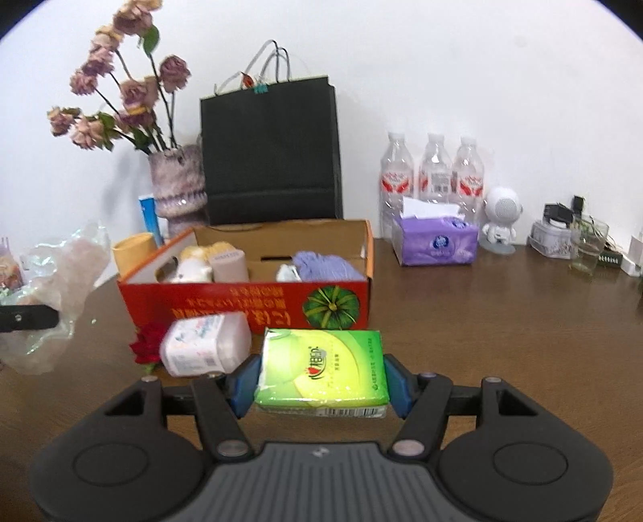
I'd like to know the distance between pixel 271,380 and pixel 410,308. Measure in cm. 28.0 cm.
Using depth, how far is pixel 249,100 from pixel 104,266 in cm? 40.9 cm.
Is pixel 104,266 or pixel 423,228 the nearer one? Pixel 104,266.
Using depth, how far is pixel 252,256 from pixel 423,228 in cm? 30.4 cm.
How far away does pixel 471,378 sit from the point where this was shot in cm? 25.3 cm.
